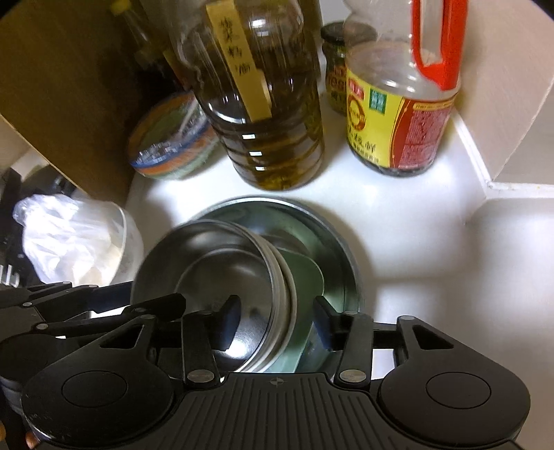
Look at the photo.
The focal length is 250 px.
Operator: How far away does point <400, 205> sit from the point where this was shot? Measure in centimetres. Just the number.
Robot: 25.5
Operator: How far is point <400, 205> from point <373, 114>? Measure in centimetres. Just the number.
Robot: 10.5
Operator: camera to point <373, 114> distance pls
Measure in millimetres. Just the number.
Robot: 198
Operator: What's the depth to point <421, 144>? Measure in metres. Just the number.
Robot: 0.207
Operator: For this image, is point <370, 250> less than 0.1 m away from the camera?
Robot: no
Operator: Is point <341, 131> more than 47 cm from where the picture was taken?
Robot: no
